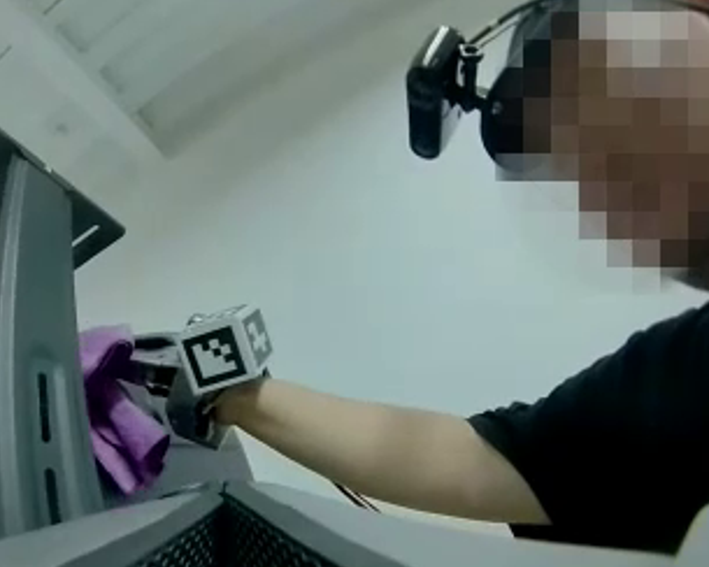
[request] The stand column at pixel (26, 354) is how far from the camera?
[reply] 13.5 cm
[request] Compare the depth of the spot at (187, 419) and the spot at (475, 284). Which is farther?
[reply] the spot at (475, 284)
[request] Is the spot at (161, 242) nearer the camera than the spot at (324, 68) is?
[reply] yes
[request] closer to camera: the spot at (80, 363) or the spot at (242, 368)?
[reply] the spot at (80, 363)
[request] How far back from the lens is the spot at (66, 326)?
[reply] 17.9 cm
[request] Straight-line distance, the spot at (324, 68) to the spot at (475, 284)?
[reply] 92.8 cm
